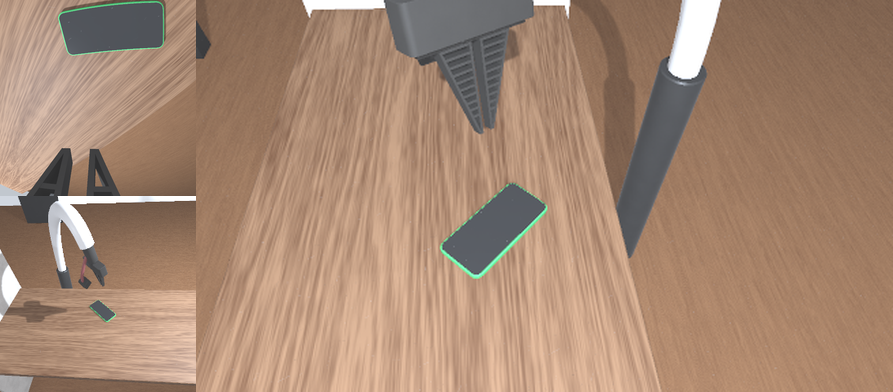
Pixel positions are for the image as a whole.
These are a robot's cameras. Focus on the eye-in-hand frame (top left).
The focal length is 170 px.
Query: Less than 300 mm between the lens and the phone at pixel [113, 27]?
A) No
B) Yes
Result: B
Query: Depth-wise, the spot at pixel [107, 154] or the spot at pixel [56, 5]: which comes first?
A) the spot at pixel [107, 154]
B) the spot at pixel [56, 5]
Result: B
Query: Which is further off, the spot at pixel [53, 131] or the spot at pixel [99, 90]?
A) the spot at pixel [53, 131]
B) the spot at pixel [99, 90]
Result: A
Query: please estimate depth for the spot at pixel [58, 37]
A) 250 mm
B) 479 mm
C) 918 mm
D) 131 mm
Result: A
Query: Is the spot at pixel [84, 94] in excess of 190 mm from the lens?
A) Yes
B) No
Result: A
